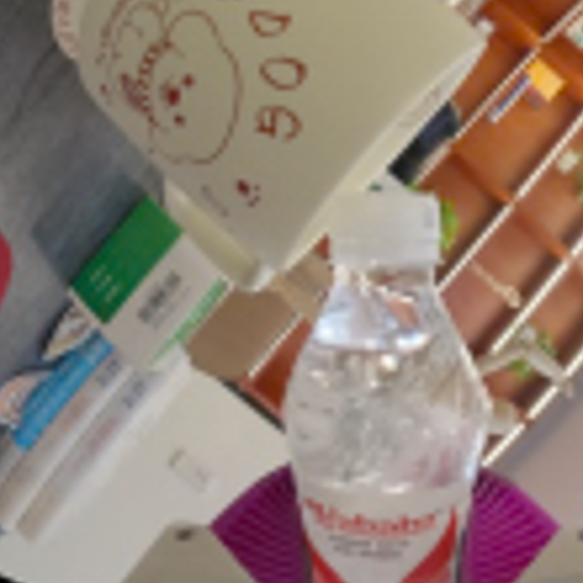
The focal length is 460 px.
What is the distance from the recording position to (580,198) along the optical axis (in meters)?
2.10

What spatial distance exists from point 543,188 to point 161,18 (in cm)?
253.7

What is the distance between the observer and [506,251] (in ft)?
7.35

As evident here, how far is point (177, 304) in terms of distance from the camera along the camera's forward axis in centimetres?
27.6

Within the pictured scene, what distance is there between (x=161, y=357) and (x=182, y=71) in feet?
0.75

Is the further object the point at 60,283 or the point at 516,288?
the point at 516,288

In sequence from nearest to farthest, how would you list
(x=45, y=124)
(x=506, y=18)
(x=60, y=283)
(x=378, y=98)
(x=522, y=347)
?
(x=378, y=98) → (x=45, y=124) → (x=60, y=283) → (x=522, y=347) → (x=506, y=18)

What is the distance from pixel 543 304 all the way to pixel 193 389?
1.93m

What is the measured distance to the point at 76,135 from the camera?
0.585 ft

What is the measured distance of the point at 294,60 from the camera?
8.1 centimetres

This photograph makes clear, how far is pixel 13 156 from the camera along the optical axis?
0.492 ft

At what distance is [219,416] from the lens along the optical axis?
3.877 feet

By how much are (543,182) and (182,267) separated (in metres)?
2.42

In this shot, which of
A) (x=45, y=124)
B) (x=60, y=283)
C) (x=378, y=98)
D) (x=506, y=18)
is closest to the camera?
(x=378, y=98)

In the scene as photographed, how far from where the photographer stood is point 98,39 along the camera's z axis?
0.321 ft

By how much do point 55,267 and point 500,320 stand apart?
93.90 inches

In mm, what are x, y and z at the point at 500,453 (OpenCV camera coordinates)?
(1111, 906, 2249)

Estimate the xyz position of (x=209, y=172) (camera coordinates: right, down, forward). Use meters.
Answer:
(-0.019, -0.026, 0.100)

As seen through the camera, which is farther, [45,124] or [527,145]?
[527,145]

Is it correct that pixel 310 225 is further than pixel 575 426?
No

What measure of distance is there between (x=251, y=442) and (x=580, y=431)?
70.24 inches

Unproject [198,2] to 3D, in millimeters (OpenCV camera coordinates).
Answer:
(-22, -60, 83)

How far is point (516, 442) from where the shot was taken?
87.54 inches
